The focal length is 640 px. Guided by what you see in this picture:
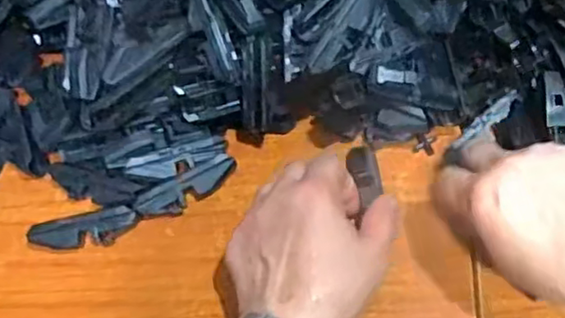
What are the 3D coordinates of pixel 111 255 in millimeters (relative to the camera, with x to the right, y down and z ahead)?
(-115, 66, 470)

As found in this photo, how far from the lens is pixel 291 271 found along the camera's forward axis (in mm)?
357

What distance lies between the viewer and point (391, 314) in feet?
1.337

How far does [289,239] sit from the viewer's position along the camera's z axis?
0.367m

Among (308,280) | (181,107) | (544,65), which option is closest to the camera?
(308,280)

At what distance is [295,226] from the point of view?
36.9 cm

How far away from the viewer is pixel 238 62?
0.468m

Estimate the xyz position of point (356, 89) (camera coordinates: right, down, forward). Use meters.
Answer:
(0.051, -0.047, 0.427)

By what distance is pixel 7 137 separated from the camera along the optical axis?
20.92 inches

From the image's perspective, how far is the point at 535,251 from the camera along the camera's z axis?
317 millimetres

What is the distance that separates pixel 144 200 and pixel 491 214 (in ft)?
0.816

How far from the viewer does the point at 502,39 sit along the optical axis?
437mm

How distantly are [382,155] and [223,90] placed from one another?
12.7 centimetres

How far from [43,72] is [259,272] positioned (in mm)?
308

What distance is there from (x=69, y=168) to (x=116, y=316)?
0.392 feet

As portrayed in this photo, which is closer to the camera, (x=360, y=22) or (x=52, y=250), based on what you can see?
(x=360, y=22)

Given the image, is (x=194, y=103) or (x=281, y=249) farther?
(x=194, y=103)

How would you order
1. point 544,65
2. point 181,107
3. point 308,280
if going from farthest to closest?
point 181,107
point 544,65
point 308,280

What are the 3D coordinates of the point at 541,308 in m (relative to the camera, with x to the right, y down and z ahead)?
(0.163, 0.094, 0.386)

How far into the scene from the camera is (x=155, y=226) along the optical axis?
18.67 inches

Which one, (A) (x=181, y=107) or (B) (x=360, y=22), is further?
(A) (x=181, y=107)

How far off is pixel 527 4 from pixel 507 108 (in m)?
0.079

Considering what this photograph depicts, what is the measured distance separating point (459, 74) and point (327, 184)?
151 millimetres
